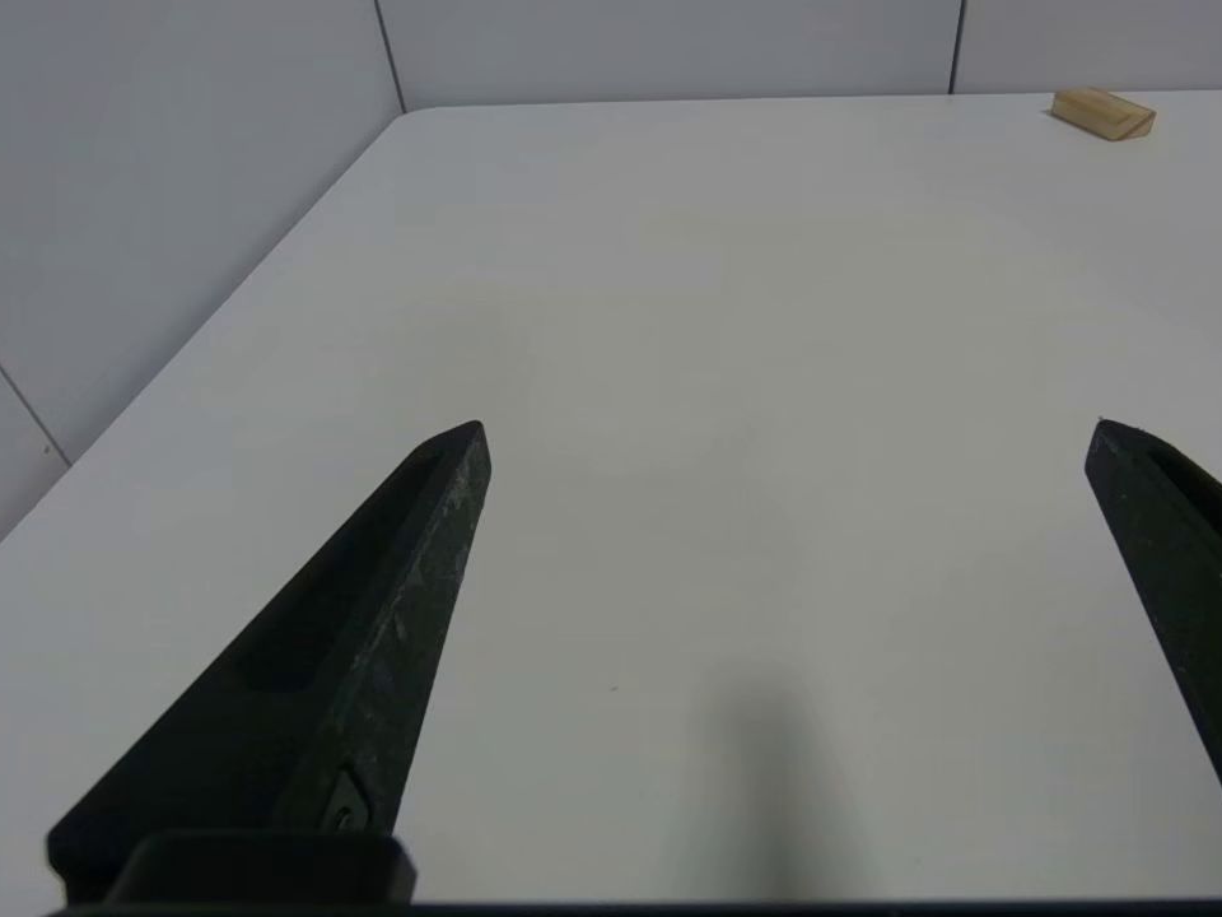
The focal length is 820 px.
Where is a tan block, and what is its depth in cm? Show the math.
Position in the image: (1104, 113)
Edges: (1054, 94), (1148, 132)
Apparent size = sqrt((1148 - 1054)**2 + (132 - 94)**2) = 101 px
Physical size ~ 6.6 cm
Depth = focal length * physical size / apparent size = 820 * 6.6 / 101 = 53.6 cm
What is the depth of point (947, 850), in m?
0.207
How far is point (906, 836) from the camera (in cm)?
21.0
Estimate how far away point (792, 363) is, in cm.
36.1
